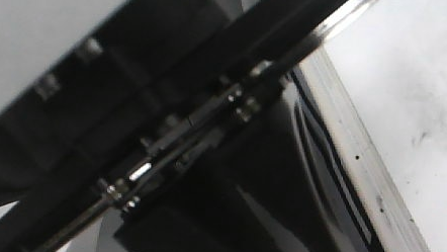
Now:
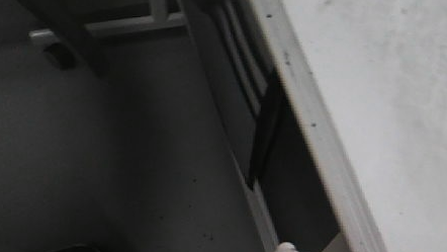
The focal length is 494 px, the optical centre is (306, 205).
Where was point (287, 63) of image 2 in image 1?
[381, 210]
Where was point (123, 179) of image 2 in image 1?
out of view
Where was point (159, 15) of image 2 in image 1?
hidden
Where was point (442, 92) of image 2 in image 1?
out of view
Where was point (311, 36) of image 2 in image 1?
[409, 176]
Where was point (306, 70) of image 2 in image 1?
[406, 216]
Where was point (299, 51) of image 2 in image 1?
[396, 194]
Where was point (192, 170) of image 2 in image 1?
out of view
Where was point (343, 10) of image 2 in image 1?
[444, 142]
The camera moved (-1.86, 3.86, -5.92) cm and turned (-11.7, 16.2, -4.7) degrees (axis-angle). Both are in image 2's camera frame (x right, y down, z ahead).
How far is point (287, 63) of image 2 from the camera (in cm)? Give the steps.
In image 1: (381, 210)
Lens distortion: small
Corrected for the turn = (381, 210) rotated by (11.7, -16.2, 4.7) degrees = (244, 108)
Disparity in y = 108 - 63 = 45 px
Pixels from centre = 108 - 205 = -97 px
Depth = (focal length * move down - pixels from centre * move ahead) / disparity = (494 * 3.86 - (-97) * (-5.92)) / 45 = (1906.84 - 574.24) / 45 = 1332.6 / 45 = 29.6 cm
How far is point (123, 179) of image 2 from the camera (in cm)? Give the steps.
In image 1: out of view, so can't triangulate
Depth ~ 114.1 cm
